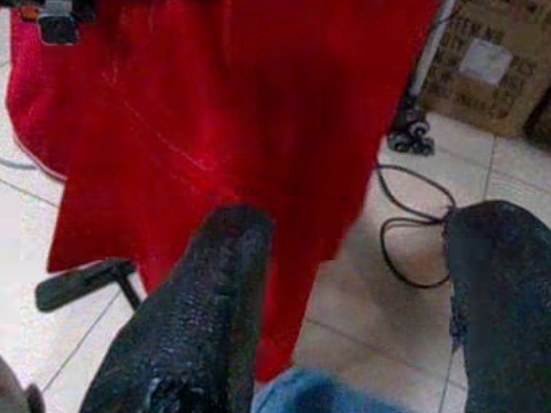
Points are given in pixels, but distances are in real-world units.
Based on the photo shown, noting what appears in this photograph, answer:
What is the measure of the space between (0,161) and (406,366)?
2.658ft

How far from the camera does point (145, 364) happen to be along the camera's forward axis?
0.062 meters

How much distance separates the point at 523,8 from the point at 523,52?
0.331 ft

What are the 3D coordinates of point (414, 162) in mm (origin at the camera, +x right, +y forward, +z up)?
(309, 1177, 97)

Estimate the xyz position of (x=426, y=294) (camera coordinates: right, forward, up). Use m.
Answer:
(0.273, 0.969, -0.158)

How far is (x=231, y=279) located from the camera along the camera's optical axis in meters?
0.074

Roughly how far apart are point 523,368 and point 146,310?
48 millimetres

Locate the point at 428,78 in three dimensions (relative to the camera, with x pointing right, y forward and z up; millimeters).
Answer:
(354, 1216, 297)

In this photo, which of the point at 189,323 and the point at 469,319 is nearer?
the point at 189,323

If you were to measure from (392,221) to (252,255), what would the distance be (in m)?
1.008

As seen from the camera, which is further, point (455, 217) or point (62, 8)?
point (62, 8)

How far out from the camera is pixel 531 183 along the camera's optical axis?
117.0cm

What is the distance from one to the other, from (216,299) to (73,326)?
0.866 m

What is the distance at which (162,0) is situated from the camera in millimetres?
235

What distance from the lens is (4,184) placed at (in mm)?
1002

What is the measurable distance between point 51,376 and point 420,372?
0.557 meters

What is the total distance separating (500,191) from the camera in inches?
45.04

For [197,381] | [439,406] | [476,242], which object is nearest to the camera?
[197,381]

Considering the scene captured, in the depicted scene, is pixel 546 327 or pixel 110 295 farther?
pixel 110 295

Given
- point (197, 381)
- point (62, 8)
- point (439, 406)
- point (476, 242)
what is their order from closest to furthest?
point (197, 381), point (476, 242), point (62, 8), point (439, 406)

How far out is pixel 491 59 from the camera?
44.19 inches

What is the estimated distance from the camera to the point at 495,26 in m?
1.065

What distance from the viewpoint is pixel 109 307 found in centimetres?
88.8
